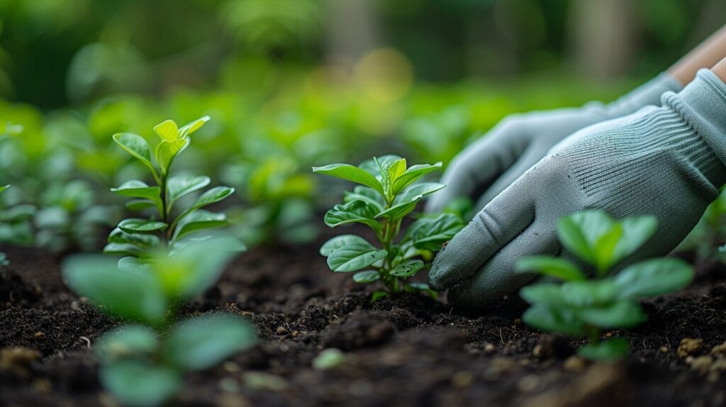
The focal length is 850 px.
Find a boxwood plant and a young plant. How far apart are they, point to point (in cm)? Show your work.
Boxwood plant: pixel (602, 286), depth ≈ 52.8 cm
Young plant: pixel (154, 317), depth ≈ 51.5 cm
Offset in the image plane ≈ 27.5 cm
Depth offset = 52.8 - 51.5 = 1.3 cm
Total distance = sqrt(offset in the image plane^2 + depth offset^2) = sqrt(27.5^2 + 1.3^2) = 27.5 cm
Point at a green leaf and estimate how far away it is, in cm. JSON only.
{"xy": [115, 288], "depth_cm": 50.3}
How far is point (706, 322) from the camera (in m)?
0.686
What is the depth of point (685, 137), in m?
0.719
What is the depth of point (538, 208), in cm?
70.5
